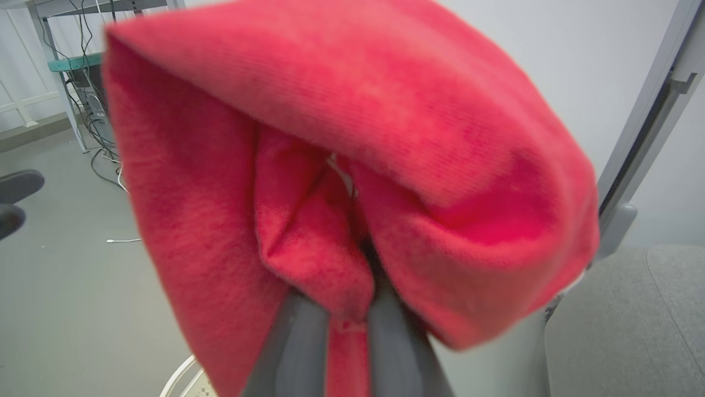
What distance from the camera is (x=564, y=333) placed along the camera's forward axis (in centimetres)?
37.5

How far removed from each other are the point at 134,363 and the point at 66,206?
966 millimetres

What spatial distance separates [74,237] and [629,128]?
62.12 inches

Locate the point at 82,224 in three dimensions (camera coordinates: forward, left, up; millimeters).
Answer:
(981, 1009, -98)

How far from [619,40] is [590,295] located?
1.320 feet

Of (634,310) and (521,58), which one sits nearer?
(634,310)

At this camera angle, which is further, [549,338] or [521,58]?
[521,58]

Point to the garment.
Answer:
(353, 137)

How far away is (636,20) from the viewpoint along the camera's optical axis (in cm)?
37.7

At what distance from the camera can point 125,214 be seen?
1.010 m

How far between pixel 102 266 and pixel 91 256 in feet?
0.263

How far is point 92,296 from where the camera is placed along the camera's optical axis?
70.6 centimetres

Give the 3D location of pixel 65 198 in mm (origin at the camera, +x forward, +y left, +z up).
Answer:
(1154, 1272, 0)

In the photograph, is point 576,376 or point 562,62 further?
point 562,62

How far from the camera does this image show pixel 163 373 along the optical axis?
0.538m

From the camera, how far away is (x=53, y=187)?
1240 millimetres

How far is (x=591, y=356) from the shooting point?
0.303 meters

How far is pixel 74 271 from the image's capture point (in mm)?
788
